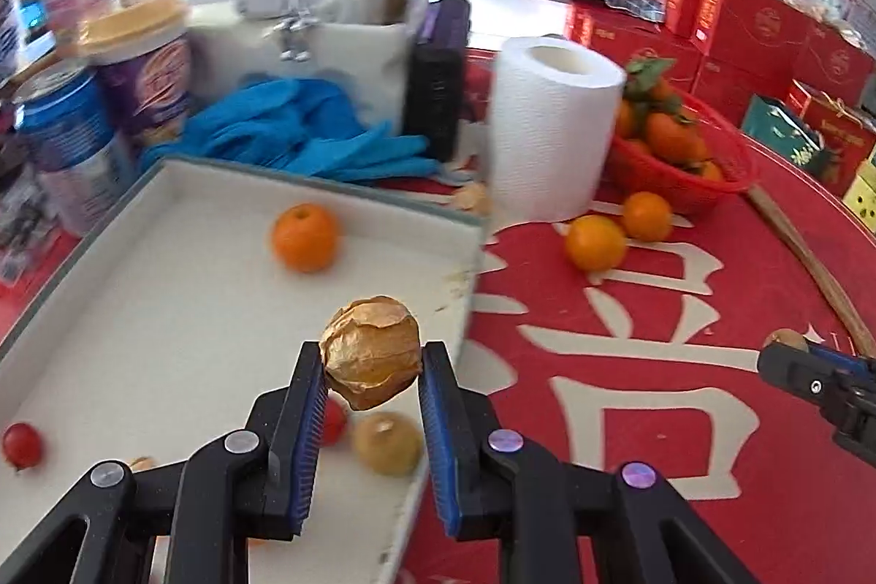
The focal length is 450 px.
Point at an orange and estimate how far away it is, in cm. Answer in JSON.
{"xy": [307, 234], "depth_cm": 22.3}
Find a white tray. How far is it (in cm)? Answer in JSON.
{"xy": [148, 350], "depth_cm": 20.4}
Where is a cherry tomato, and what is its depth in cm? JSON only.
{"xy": [23, 449], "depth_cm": 14.3}
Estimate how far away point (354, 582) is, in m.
0.13
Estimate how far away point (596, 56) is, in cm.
23.7
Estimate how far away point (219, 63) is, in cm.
28.8
